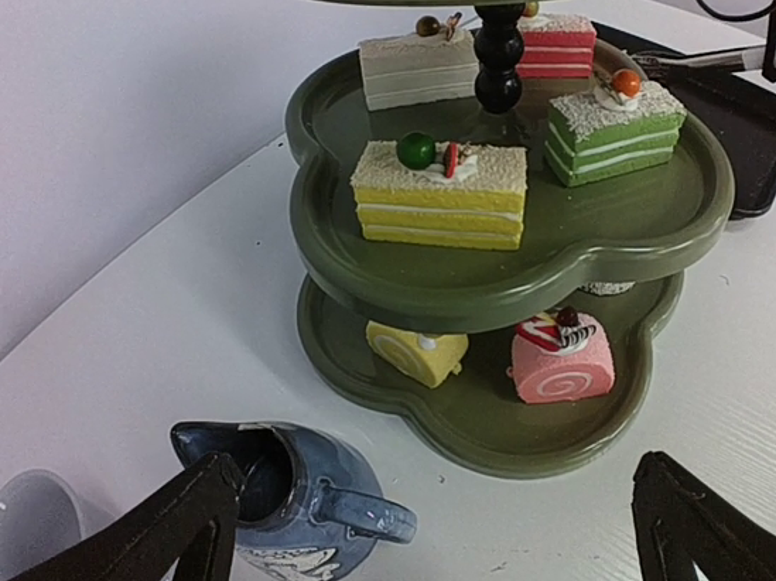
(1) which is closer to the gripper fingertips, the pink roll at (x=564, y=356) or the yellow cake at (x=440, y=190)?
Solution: The yellow cake.
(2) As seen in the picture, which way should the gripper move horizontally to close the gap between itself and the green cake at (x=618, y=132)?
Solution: Right.
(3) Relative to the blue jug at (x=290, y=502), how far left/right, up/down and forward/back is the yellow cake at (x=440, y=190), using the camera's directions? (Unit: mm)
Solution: 64 millimeters to the right / 130 millimeters up / 5 millimeters back.
